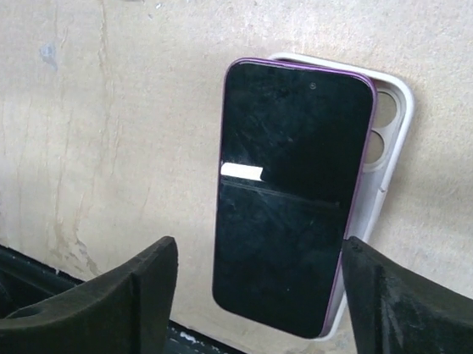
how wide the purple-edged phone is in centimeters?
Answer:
Somewhere near 6.9 cm.
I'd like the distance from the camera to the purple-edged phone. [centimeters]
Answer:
16.5 cm.
